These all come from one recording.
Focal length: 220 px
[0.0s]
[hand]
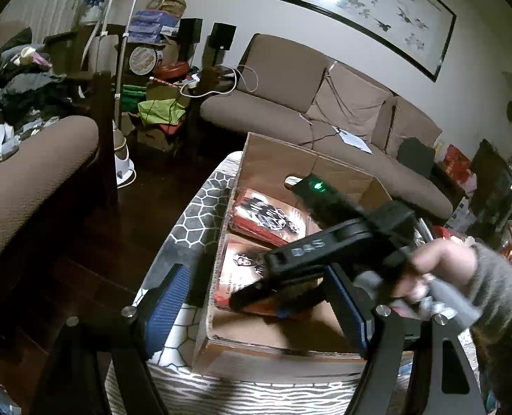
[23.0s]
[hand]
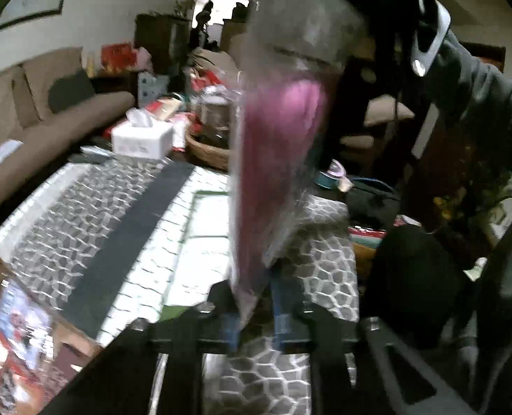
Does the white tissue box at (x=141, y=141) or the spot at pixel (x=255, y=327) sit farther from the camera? the white tissue box at (x=141, y=141)
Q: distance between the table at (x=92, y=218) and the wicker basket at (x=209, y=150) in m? 0.31 m
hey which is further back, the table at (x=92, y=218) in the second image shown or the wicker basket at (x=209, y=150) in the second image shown the wicker basket
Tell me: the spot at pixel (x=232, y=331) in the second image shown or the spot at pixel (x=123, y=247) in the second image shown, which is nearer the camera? the spot at pixel (x=232, y=331) in the second image shown
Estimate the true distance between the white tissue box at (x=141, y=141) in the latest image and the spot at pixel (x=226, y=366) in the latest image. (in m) 0.54 m
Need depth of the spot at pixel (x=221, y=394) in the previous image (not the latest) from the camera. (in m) 0.19 m
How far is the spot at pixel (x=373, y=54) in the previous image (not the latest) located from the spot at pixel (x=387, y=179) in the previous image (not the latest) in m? 1.04 m
